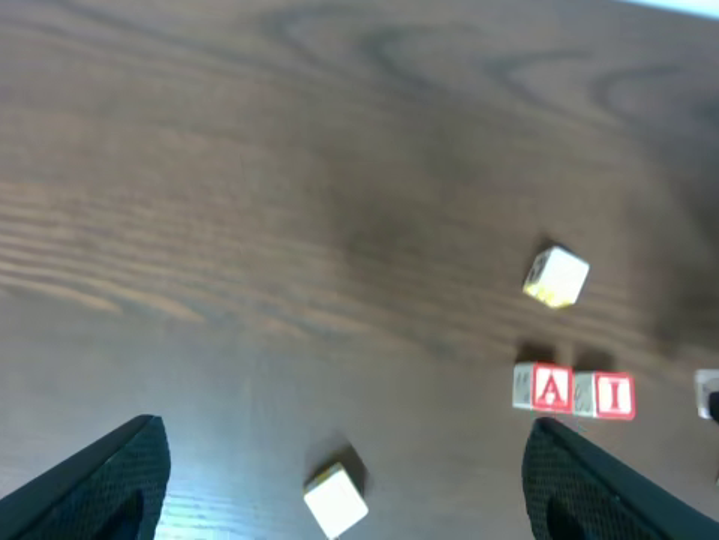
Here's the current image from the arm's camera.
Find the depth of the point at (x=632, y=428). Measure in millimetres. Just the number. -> 368
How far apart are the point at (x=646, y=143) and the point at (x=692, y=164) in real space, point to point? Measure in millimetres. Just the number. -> 45
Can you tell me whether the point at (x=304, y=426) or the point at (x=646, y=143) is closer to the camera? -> point at (x=304, y=426)
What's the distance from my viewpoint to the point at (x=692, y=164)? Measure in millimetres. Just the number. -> 429
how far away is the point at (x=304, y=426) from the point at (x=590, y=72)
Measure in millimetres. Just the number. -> 387
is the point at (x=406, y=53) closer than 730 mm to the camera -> yes
